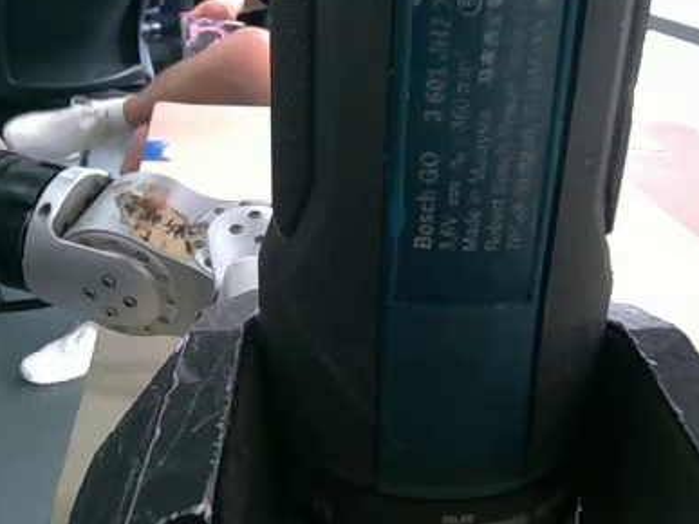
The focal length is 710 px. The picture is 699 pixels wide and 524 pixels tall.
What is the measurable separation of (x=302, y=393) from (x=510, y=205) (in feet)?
0.093

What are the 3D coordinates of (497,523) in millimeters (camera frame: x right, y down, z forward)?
(15, 27, 74)

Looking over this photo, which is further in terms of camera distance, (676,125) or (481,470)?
(676,125)

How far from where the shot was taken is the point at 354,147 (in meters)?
0.060

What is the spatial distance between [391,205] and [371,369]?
0.053ft

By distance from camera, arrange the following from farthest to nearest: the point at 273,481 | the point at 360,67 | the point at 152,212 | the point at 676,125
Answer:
the point at 676,125 > the point at 152,212 > the point at 273,481 > the point at 360,67

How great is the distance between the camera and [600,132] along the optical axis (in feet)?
0.200

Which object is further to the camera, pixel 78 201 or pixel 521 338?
pixel 78 201

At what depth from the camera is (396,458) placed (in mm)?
70

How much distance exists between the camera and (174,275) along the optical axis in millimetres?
278

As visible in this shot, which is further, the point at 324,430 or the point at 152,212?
the point at 152,212

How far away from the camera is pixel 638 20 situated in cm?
6.0

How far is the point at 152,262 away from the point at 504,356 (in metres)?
0.230

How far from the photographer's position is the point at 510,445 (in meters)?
0.070

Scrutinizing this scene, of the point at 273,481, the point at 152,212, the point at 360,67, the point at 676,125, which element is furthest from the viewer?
the point at 676,125

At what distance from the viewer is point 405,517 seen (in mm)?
73

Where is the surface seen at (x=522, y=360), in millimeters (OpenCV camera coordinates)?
(16, 9, 66)

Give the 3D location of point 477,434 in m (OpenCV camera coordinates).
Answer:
(0.012, 0.016, 0.069)

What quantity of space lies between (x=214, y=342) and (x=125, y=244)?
0.711 ft

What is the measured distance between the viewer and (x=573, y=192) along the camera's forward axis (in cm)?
6.2

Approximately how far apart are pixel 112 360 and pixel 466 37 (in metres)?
0.306

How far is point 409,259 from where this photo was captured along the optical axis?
0.203ft

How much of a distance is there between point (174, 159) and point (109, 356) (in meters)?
0.254
